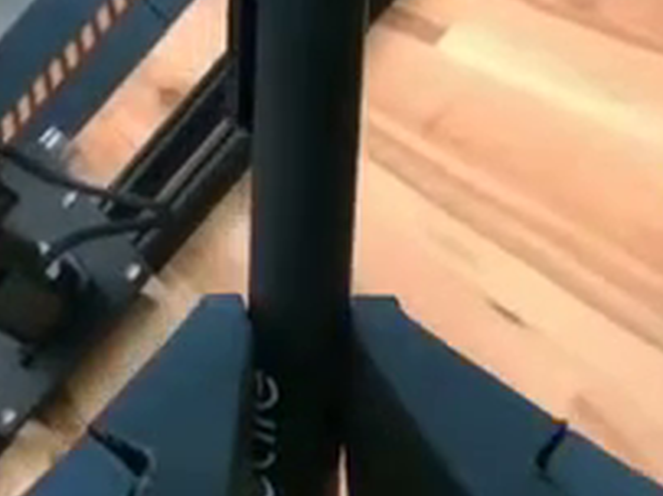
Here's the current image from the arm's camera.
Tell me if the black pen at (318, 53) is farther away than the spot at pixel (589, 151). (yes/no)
No.
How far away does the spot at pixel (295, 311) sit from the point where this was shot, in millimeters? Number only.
101
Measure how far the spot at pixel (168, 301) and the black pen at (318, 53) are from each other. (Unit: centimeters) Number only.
51.2
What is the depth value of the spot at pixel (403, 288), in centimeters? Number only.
50.4
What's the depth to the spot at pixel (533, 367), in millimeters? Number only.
444
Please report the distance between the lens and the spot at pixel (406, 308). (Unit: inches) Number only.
19.6
